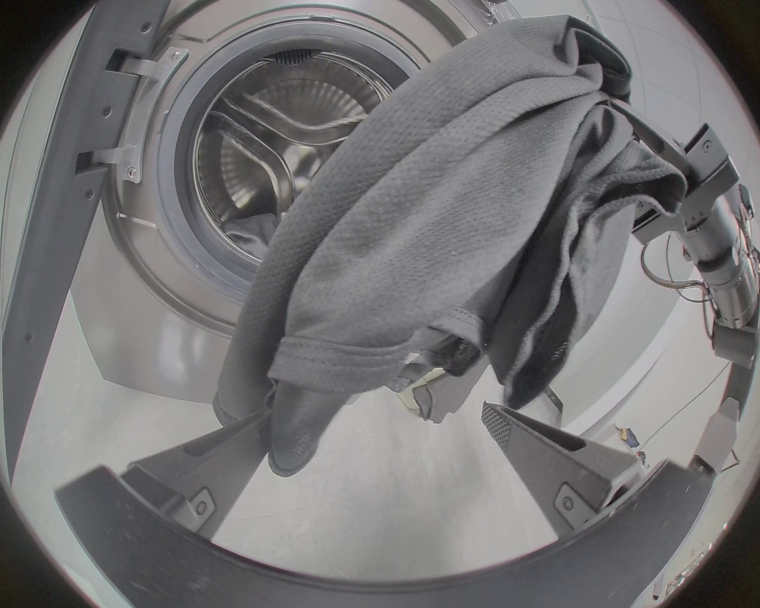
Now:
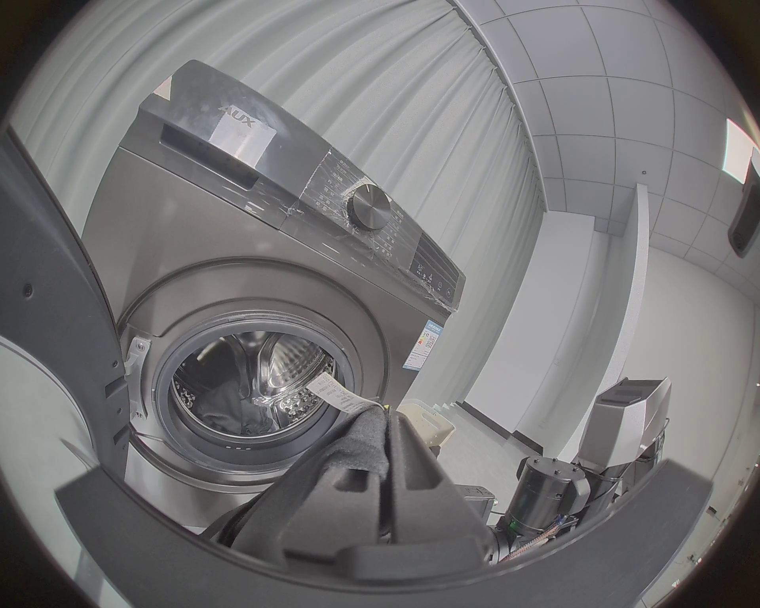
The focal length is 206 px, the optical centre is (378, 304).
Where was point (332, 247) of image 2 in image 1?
out of view
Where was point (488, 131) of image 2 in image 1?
out of view
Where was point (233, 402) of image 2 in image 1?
[267, 229]
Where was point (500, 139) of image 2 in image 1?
out of view
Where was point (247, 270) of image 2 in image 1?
out of view
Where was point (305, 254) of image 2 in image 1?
out of view
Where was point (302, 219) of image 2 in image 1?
out of view
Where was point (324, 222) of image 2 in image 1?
out of view
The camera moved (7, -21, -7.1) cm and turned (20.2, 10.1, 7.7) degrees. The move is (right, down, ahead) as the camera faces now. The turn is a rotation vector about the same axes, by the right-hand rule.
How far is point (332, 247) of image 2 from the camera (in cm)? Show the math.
Match in image 1: out of view, so can't triangulate
Estimated depth ≈ 24.3 cm
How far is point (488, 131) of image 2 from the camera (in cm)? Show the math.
Match in image 1: out of view, so can't triangulate
Estimated depth ≈ 112.1 cm
